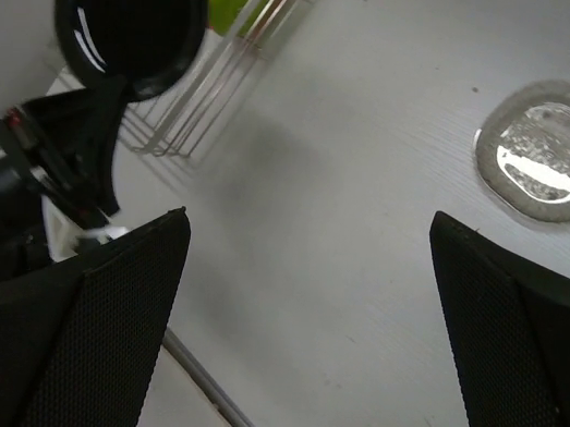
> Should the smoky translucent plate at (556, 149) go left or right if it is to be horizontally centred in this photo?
Left
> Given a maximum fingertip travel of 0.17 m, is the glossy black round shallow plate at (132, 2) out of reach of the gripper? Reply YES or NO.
YES
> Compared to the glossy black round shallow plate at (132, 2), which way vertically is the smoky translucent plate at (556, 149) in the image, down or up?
Down
